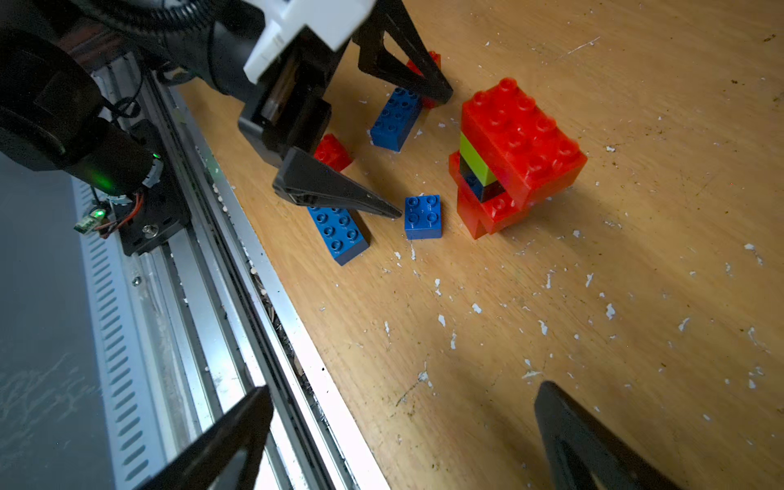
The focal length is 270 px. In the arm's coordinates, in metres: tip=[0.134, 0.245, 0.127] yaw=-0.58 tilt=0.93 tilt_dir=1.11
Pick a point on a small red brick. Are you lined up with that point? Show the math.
Small red brick: pixel (332, 151)
Going straight down, the gripper lands at: (424, 393)
Gap right in the image ~ -0.084 m
Gap up in the image ~ 0.207 m
Image right, in the arm's axes = (cos(yaw), sin(yaw)) = (cos(-0.58), sin(-0.58)) = (0.836, -0.548)
Image up, in the arm's axes = (-sin(yaw), cos(yaw)) = (0.548, 0.836)
Move = gap right * image right + gap up * image up = -0.084 * (0.836, -0.548) + 0.207 * (0.548, 0.836) = (0.043, 0.219) m
Goal = tip + move = (0.134, 0.245) + (0.043, 0.219) = (0.177, 0.464) m
Distance to move = sqrt(0.043**2 + 0.219**2) = 0.223 m
Lined up (within 0.02 m)? 0.223 >= 0.02, so no
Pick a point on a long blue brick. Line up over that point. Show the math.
Long blue brick: pixel (339, 233)
Going straight down, the gripper lands at: (424, 393)
Gap right in the image ~ -0.070 m
Gap up in the image ~ 0.119 m
Image right, in the arm's axes = (cos(yaw), sin(yaw)) = (cos(-0.58), sin(-0.58)) = (0.836, -0.548)
Image up, in the arm's axes = (-sin(yaw), cos(yaw)) = (0.548, 0.836)
Move = gap right * image right + gap up * image up = -0.070 * (0.836, -0.548) + 0.119 * (0.548, 0.836) = (0.007, 0.138) m
Goal = tip + move = (0.134, 0.245) + (0.007, 0.138) = (0.141, 0.383) m
Distance to move = sqrt(0.007**2 + 0.138**2) = 0.138 m
Already lined up (within 0.02 m)? 0.138 >= 0.02, so no
